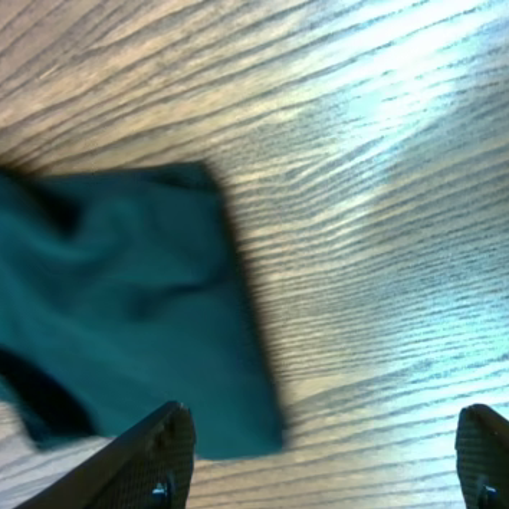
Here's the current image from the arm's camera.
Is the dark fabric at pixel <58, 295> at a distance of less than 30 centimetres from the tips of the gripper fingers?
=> Yes.
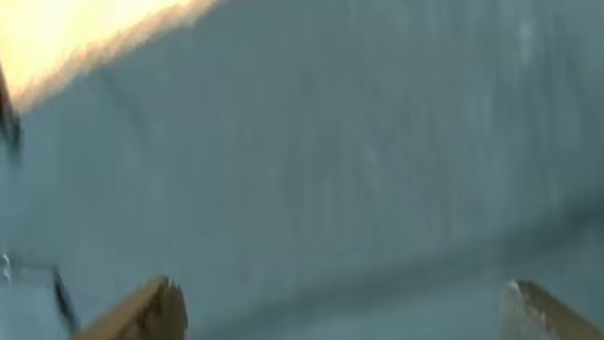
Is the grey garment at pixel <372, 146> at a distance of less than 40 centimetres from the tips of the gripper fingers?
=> Yes.
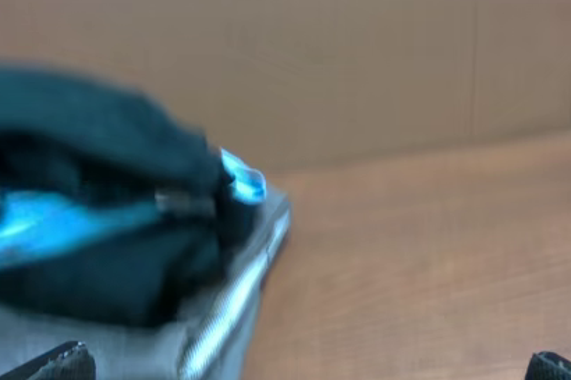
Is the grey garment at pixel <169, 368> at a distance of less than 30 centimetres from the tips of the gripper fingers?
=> Yes.
